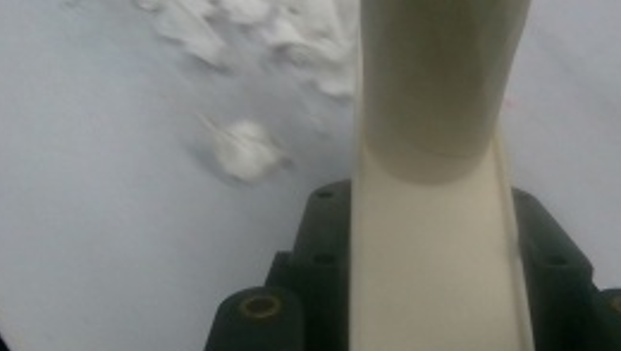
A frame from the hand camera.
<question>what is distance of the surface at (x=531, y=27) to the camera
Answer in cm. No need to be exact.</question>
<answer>approx. 22 cm</answer>
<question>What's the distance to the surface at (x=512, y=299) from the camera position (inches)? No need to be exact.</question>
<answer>approx. 3 in</answer>
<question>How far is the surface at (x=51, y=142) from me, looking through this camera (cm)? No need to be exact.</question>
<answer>approx. 19 cm</answer>
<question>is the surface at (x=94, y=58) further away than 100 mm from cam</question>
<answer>yes</answer>
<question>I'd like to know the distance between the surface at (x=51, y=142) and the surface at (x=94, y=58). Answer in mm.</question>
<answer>approx. 36 mm</answer>
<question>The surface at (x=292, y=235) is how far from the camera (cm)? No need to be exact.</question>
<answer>approx. 17 cm</answer>
